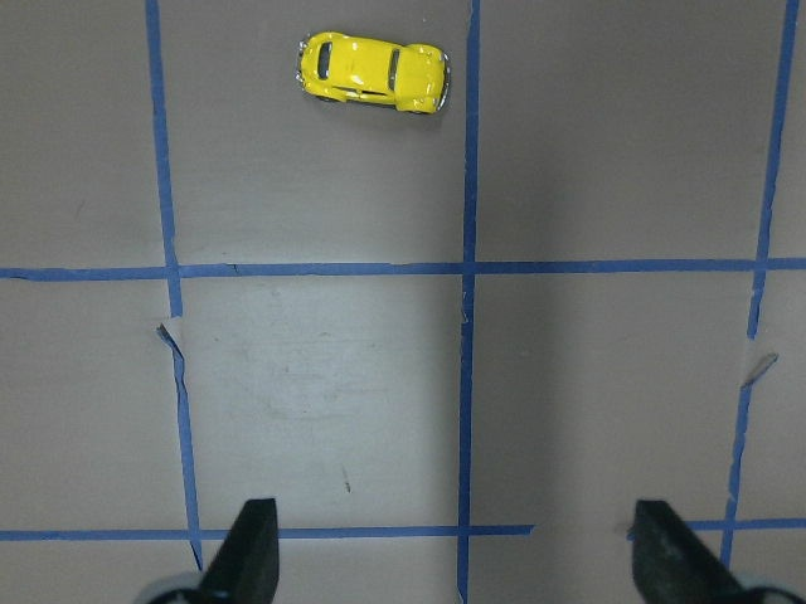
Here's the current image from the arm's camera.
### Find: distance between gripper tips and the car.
about 0.351 meters

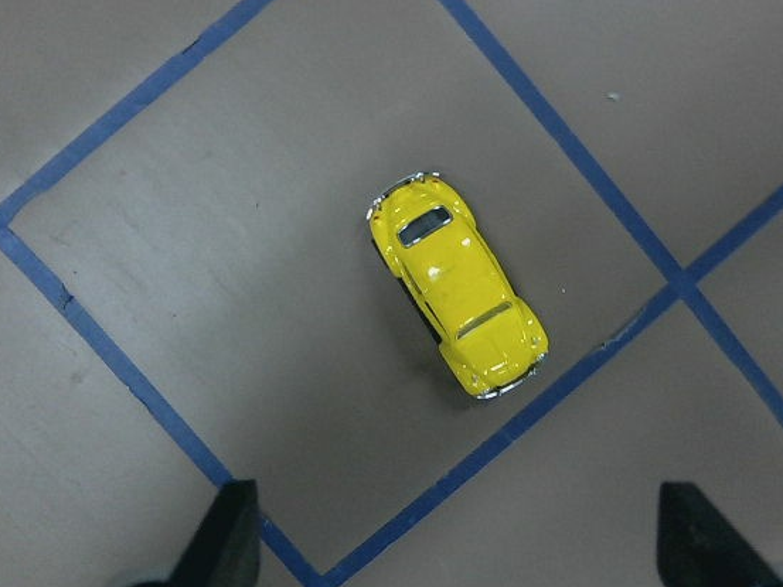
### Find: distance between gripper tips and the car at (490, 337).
about 0.145 meters

